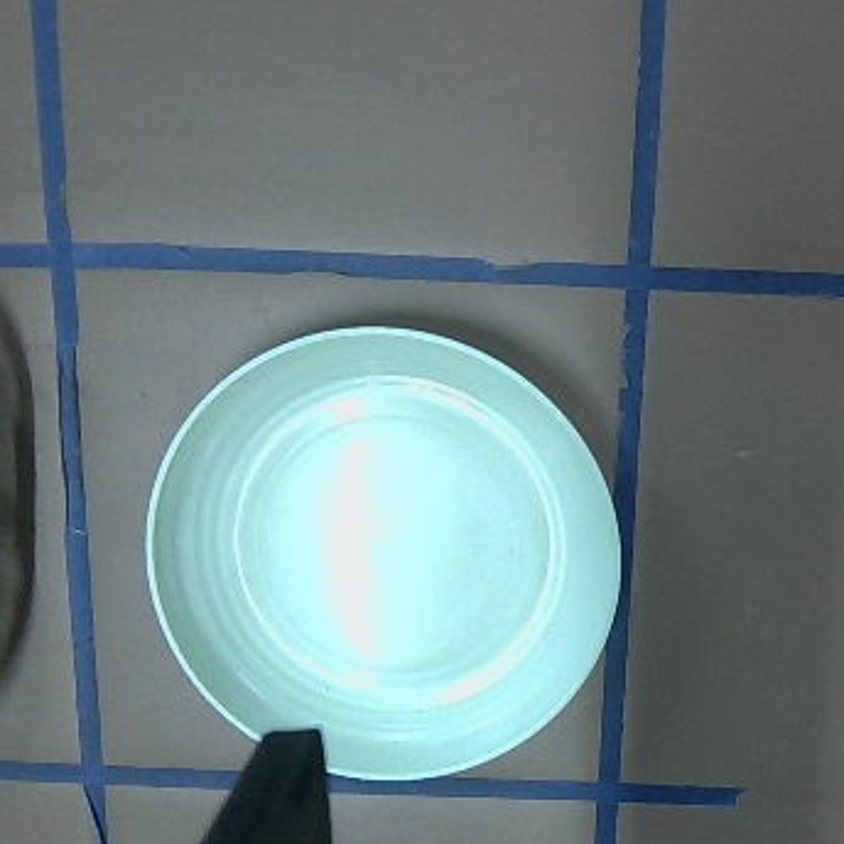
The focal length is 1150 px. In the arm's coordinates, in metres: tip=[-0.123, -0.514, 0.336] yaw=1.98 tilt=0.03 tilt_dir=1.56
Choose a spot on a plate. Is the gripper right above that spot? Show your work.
Plate: at (383, 545)
Spot straight below the gripper: (610, 399)
Error right in the image ≈ -0.098 m
Error up in the image ≈ -0.061 m
Image right, in the arm's axes = (cos(yaw), sin(yaw)) = (cos(1.98), sin(1.98)) = (-0.398, 0.917)
Image up, in the arm's axes = (-sin(yaw), cos(yaw)) = (-0.917, -0.398)
Move = error right × image right + error up × image up = -0.098 × (-0.398, 0.917) + (-0.061) × (-0.917, -0.398) = (0.095, -0.066) m
Target = tip + move = (-0.123, -0.514) + (0.095, -0.066) = (-0.028, -0.580) m
Distance to move = √(0.095² + (-0.066)²) = 0.116 m
Lined up (within 0.02 m)? 0.116 ≥ 0.02, so no
